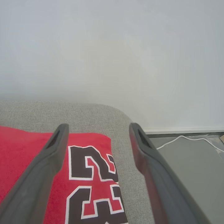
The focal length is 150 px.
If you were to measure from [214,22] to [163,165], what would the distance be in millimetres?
468

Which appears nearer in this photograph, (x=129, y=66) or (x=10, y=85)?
(x=10, y=85)

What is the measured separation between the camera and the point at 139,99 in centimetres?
54.8

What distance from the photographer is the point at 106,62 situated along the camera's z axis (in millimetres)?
398

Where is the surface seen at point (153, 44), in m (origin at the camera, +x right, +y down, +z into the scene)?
(0.107, -0.172, 0.395)

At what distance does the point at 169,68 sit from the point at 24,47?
389mm

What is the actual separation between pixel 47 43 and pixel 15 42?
0.062 meters

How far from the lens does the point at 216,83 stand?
0.581 metres

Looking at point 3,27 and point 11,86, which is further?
point 11,86

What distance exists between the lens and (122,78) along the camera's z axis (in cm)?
45.5

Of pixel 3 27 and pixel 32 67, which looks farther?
pixel 32 67

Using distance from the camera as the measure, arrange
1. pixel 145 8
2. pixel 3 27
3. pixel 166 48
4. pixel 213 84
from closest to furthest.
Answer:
pixel 3 27 < pixel 145 8 < pixel 166 48 < pixel 213 84

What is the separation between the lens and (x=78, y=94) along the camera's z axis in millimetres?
461

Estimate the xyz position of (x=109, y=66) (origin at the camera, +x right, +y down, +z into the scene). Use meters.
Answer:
(-0.007, -0.122, 0.412)

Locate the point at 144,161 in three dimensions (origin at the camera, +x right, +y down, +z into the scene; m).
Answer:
(0.016, 0.025, 0.079)

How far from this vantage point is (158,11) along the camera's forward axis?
13.02 inches

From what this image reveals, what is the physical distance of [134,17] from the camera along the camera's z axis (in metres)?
0.328

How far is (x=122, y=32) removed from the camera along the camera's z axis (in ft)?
1.140

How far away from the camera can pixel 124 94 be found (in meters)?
0.509

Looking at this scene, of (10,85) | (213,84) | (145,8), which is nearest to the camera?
(145,8)

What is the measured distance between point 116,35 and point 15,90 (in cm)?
28.9

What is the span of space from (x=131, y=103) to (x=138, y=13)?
289 millimetres

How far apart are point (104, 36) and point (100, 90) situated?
0.540ft
